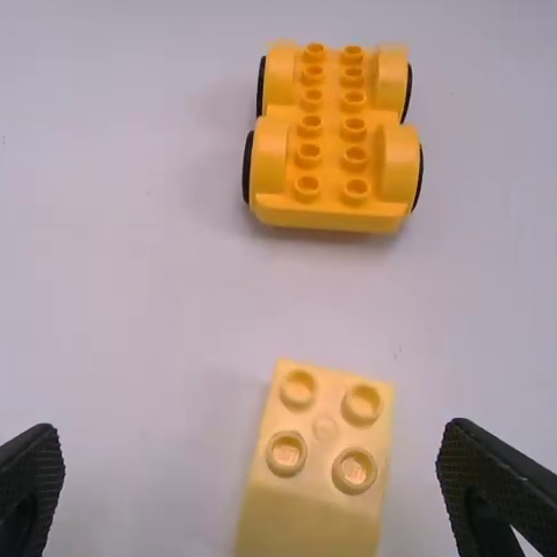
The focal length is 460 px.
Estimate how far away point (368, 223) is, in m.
0.15
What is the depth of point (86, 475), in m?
0.13
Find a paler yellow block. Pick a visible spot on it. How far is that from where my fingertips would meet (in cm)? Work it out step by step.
Where the fingertips would meet: pixel (251, 447), depth ≈ 9.5 cm
Paler yellow block: pixel (317, 480), depth ≈ 10.2 cm
Ahead = object depth - fingertip depth = 10.2 - 9.5 = 0.7 cm
Right of the fingertips ≈ 1.5 cm
Down from the fingertips ≈ 1.0 cm
Straight-line distance = √(ahead² + right² + down²) = √(0.7² + 1.5² + 1.0²) = 1.9 cm
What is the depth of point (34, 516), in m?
0.08
